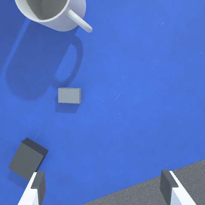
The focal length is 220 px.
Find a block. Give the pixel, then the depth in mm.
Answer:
[69, 95], 409 mm

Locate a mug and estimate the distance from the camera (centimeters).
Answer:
(52, 10), 39.8 centimeters

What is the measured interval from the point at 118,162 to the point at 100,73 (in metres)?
0.179

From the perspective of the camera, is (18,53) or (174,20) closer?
(174,20)

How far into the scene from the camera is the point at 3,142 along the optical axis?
46.4cm

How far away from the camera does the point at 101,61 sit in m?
0.408

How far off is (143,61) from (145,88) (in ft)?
0.162

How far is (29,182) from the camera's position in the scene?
0.531 feet

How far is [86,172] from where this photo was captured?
45.3 cm

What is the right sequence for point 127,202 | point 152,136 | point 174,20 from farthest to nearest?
point 127,202 → point 152,136 → point 174,20

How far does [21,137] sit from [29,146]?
4.1 centimetres

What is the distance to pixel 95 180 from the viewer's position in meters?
0.453

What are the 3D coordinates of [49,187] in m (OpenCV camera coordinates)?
(-0.114, 0.185, 0.470)

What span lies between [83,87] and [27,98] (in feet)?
0.390

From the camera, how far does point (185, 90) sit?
15.76 inches

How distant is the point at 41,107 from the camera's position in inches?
17.29

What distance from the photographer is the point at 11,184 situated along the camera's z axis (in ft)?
1.579

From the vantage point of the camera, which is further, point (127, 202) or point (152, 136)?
point (127, 202)

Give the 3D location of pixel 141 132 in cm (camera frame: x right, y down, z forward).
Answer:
(7.4, 5.7, 42.4)
